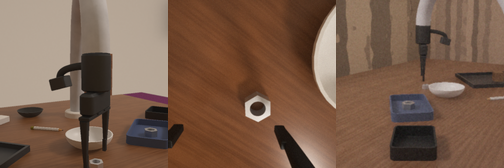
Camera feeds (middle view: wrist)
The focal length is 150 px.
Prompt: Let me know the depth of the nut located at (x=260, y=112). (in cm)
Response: 16.4 cm.

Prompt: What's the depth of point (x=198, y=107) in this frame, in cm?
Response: 16.7 cm.

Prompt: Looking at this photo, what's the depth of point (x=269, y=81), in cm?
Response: 16.3 cm.

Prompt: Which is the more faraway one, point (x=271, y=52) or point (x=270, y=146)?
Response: Point (x=270, y=146).

